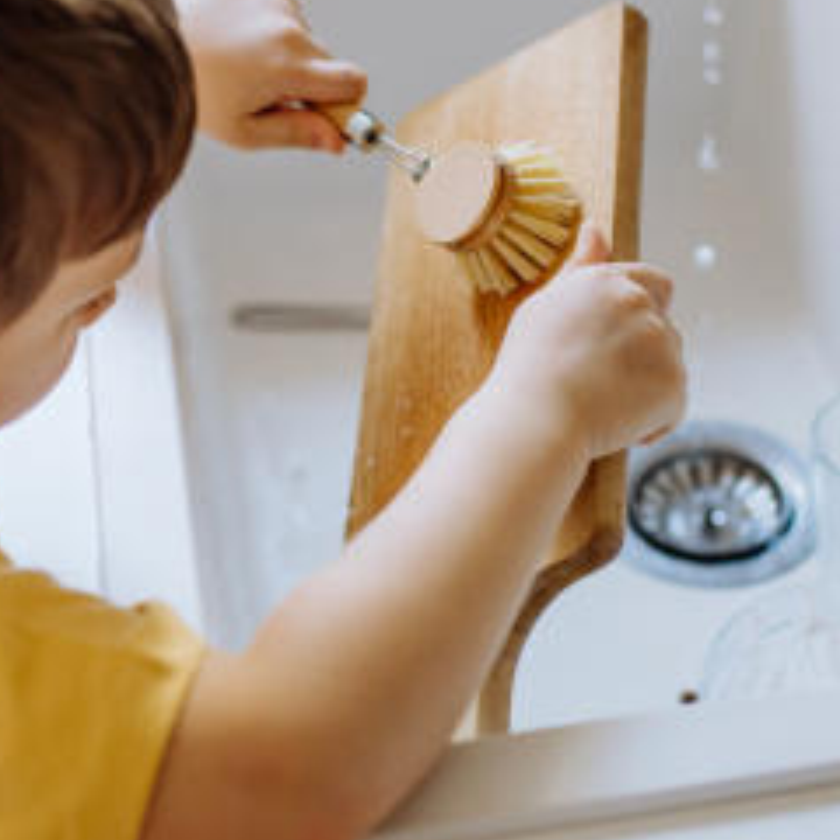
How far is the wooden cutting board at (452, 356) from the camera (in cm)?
74.0
